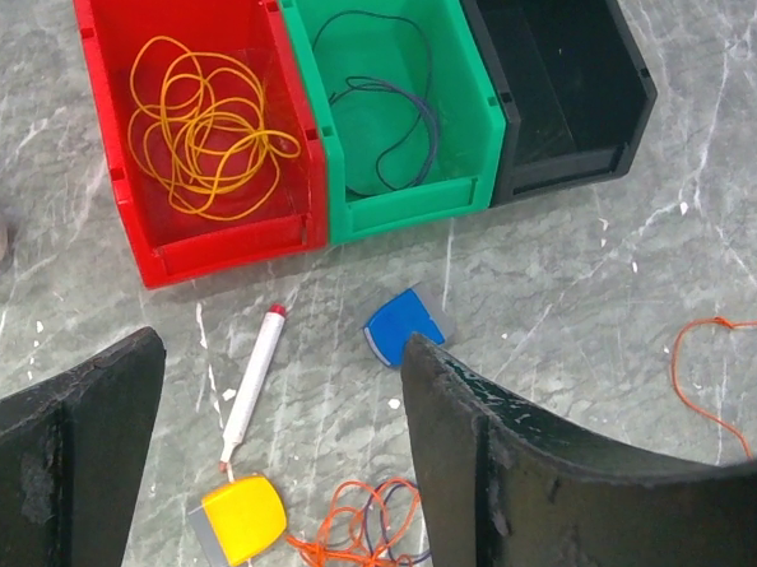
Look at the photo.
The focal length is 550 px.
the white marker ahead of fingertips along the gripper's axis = 9 centimetres
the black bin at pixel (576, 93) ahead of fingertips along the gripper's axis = 30 centimetres
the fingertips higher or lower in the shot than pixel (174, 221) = Lower
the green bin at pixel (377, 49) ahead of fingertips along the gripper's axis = 33 centimetres
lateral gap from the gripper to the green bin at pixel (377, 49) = 6 centimetres right
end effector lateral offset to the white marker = 3 centimetres left
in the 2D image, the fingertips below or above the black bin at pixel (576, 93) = Below
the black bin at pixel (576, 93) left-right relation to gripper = Right
